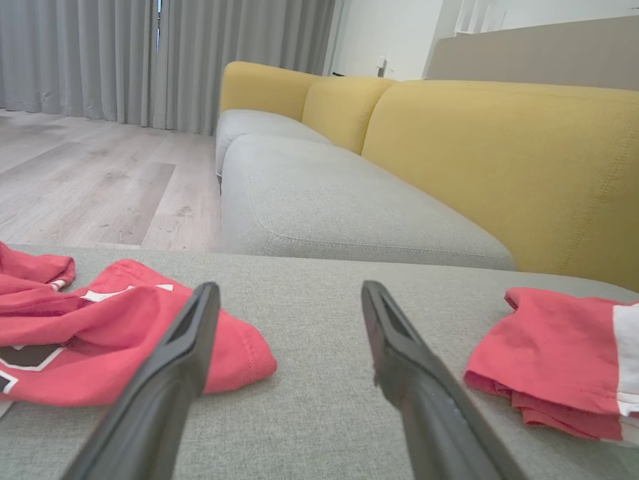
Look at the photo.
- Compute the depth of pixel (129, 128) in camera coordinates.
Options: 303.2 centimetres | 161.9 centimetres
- 303.2 centimetres
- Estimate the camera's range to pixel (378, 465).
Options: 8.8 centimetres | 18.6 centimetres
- 18.6 centimetres
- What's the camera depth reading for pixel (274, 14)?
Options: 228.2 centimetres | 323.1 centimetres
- 323.1 centimetres
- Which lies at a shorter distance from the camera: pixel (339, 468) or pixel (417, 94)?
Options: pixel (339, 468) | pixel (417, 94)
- pixel (339, 468)
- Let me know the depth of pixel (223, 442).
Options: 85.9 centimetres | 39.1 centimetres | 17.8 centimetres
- 17.8 centimetres
